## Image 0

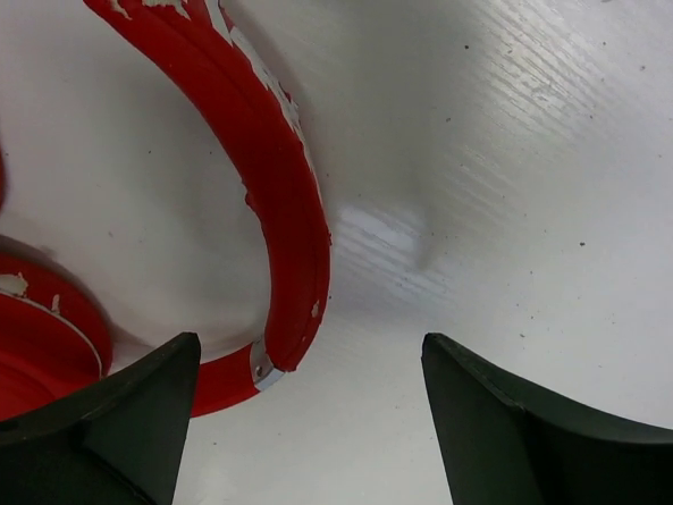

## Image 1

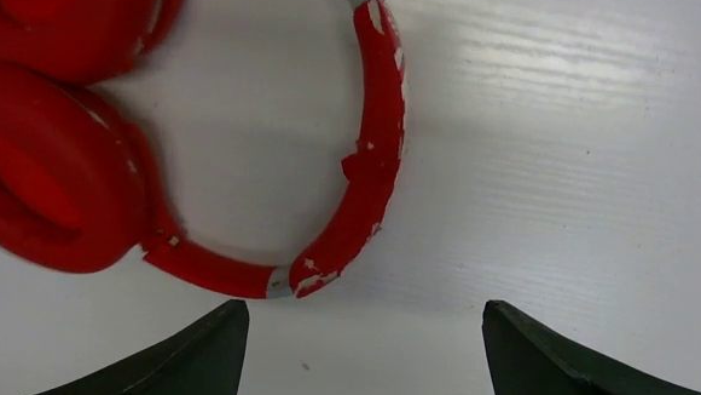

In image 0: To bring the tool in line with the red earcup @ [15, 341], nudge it left.
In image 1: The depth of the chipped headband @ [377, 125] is 7.7 in.
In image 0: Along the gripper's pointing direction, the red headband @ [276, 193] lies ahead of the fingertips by 0.6 in.
